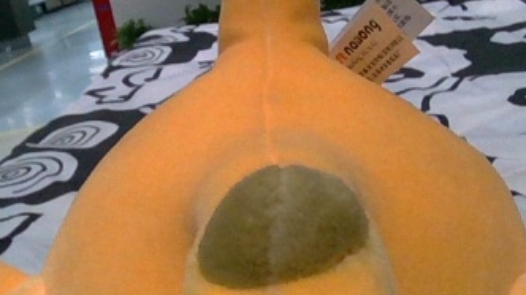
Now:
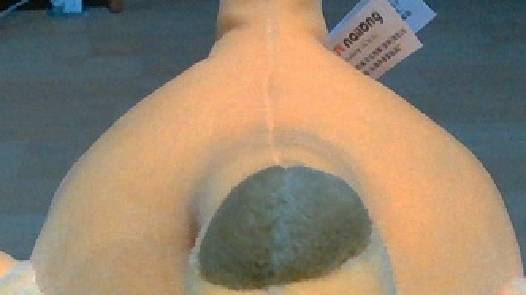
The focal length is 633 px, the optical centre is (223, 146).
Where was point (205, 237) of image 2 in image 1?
moved
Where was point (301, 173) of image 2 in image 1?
moved
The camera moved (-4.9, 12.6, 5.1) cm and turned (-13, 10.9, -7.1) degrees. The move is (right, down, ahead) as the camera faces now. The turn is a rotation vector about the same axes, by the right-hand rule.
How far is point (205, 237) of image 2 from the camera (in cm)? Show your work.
Same point in image 1: it moved, so can't triangulate
Depth by eye ≈ 8.0 cm
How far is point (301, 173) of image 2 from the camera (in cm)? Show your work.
Same point in image 1: it moved, so can't triangulate
Depth by eye ≈ 7.9 cm
